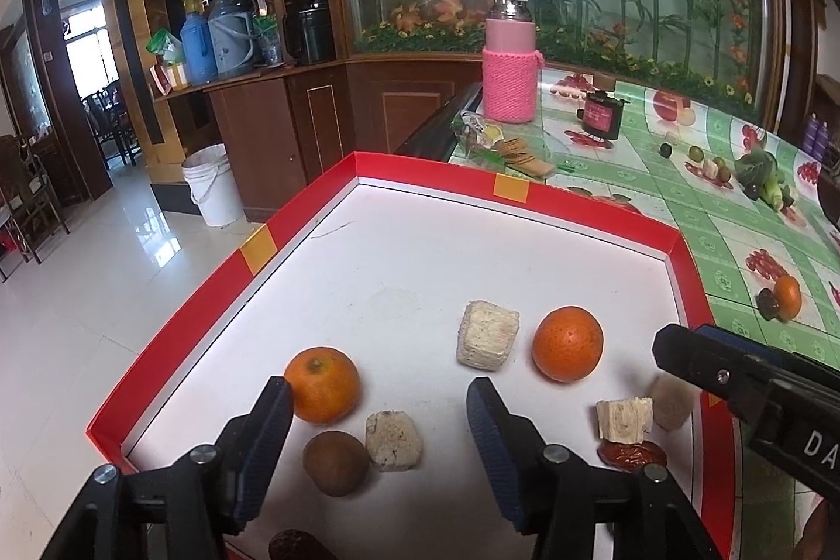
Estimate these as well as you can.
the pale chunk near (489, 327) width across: 2 cm
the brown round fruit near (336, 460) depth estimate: 11 cm
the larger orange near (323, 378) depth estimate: 13 cm
